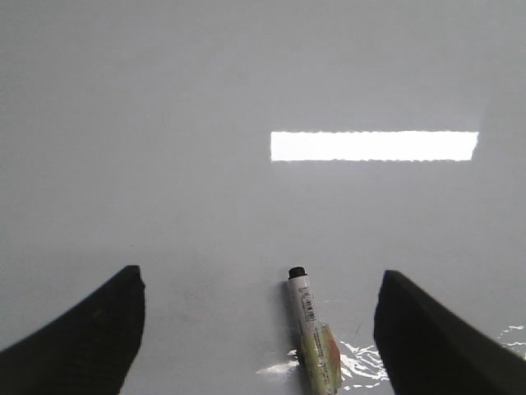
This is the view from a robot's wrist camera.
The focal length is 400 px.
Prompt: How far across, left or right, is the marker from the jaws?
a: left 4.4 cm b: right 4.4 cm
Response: b

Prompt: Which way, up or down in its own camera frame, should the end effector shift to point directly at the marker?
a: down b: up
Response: a

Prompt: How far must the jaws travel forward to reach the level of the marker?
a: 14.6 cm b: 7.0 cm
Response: a

